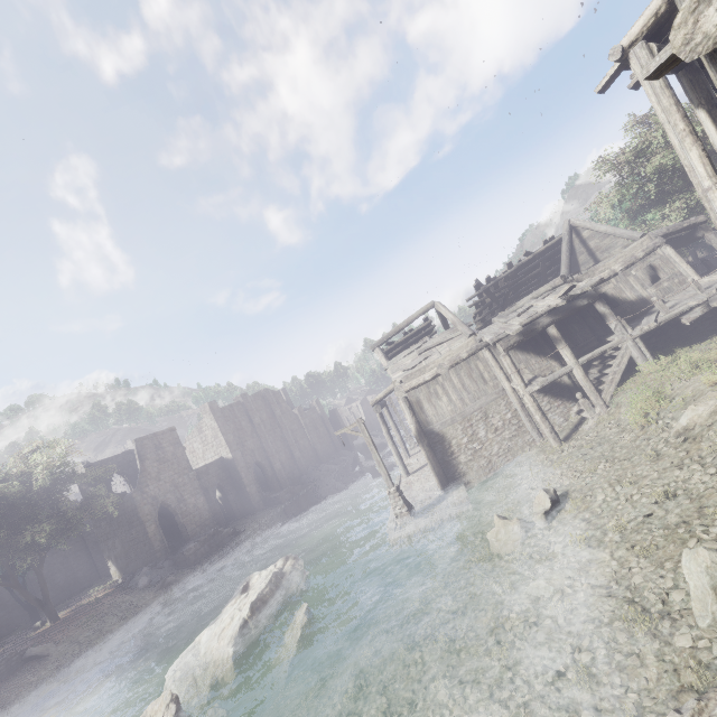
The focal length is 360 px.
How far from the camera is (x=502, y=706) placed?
20.1 ft

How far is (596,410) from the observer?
1503 cm

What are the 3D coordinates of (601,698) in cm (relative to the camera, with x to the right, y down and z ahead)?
(358, 502, 529)

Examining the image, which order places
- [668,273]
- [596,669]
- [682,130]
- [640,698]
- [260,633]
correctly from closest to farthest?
[640,698] → [596,669] → [682,130] → [260,633] → [668,273]

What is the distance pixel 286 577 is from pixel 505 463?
11670mm

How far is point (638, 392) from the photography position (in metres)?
12.4

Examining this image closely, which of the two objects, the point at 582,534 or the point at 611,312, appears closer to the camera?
the point at 582,534

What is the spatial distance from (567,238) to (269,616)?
2414 cm

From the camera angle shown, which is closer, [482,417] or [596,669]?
[596,669]

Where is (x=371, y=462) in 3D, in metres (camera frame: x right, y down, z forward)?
(1.62, 13.02, 45.03)

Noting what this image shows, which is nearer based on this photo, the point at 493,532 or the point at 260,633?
the point at 493,532

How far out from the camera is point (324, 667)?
34.2ft

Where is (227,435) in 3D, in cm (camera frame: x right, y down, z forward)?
(-1412, 830, 3878)

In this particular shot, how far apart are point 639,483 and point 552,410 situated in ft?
27.8

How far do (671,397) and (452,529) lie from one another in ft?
29.3

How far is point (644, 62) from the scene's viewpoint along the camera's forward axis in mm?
8281

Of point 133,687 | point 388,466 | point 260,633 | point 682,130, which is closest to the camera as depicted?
point 682,130

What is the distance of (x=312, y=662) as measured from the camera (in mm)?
10969

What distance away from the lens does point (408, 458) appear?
90.8ft

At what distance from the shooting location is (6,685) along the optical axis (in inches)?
688

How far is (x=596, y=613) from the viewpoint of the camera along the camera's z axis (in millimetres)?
6621

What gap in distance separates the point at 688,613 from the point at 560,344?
11474 millimetres

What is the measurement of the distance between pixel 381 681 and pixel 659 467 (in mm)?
8766
